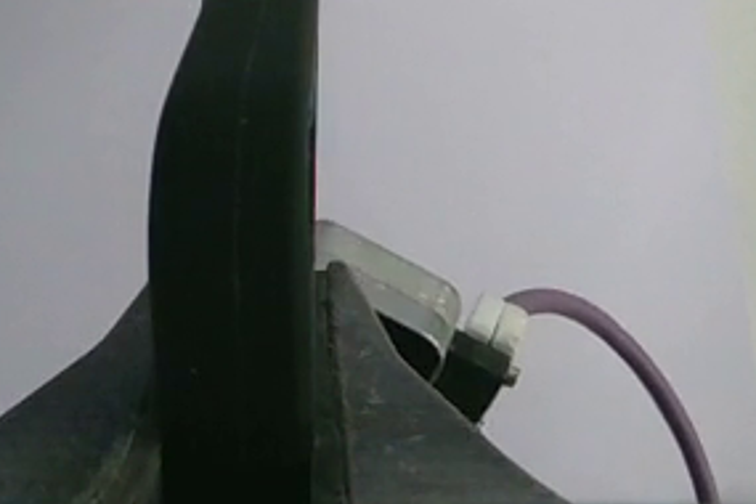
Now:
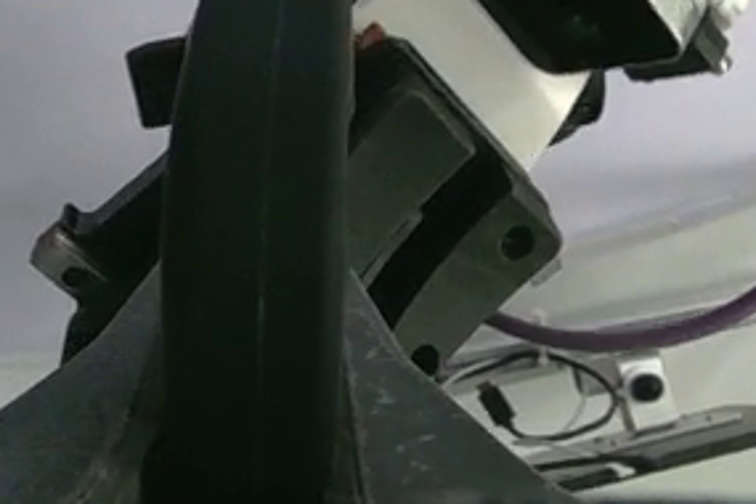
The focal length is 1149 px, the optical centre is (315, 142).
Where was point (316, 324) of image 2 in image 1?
on the gripper
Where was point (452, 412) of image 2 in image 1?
on the gripper
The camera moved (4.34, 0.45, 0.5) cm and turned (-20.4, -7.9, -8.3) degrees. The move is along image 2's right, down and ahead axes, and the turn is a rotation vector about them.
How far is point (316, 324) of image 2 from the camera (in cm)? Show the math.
Same point in image 1: it moves with the camera, so can't triangulate
Depth ~ 8.6 cm
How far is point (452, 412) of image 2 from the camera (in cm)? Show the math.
Same point in image 1: it moves with the camera, so can't triangulate
Depth ~ 9.3 cm
